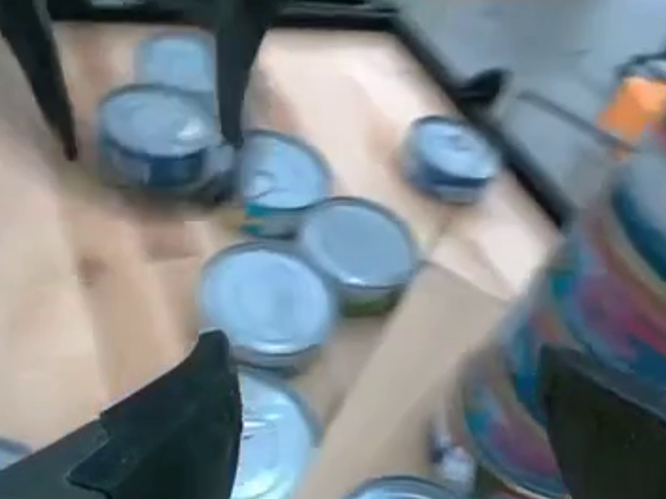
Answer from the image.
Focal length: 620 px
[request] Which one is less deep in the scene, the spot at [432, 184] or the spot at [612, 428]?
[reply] The spot at [612, 428]
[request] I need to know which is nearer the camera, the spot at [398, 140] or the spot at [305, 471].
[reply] The spot at [305, 471]
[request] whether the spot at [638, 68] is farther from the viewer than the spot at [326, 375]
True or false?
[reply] True
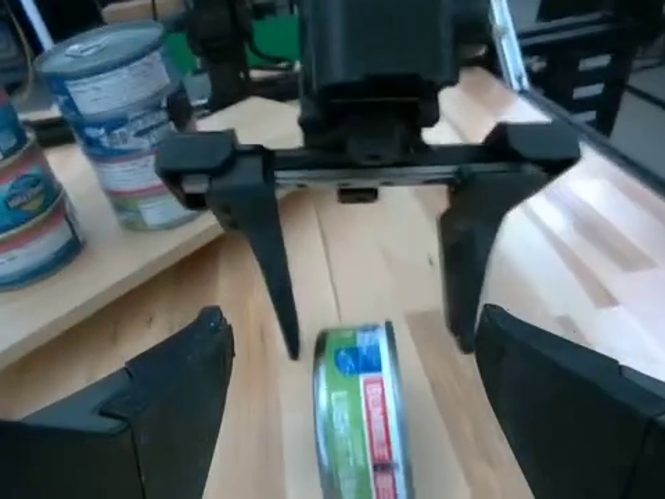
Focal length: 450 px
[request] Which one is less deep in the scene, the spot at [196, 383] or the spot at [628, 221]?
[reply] The spot at [196, 383]
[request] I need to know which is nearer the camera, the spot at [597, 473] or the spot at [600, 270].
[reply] The spot at [597, 473]
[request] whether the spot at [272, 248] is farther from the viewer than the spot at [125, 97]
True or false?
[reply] False
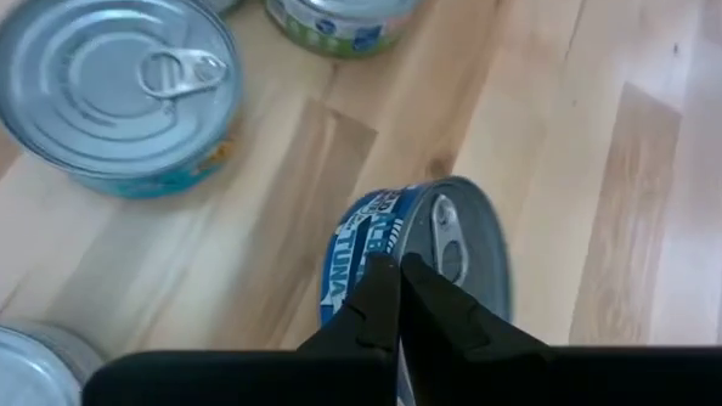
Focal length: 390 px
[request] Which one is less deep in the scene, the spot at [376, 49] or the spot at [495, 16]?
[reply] The spot at [376, 49]
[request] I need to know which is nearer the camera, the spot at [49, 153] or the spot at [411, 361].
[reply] The spot at [411, 361]
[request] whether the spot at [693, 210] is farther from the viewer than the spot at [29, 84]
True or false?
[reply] True
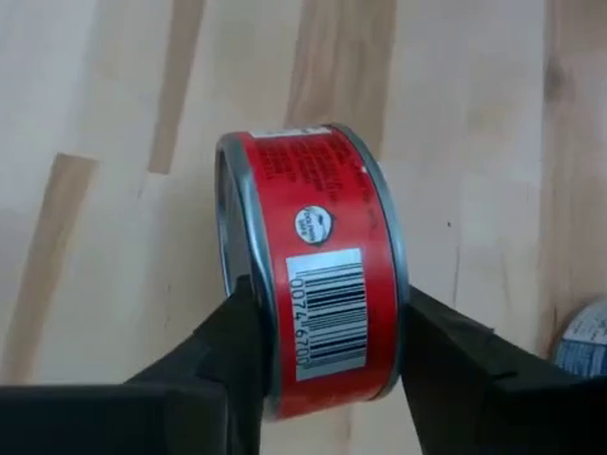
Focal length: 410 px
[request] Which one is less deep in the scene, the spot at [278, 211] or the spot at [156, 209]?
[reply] The spot at [278, 211]
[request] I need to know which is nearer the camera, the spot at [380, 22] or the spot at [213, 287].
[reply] The spot at [213, 287]
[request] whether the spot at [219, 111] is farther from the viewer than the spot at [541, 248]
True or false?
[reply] False
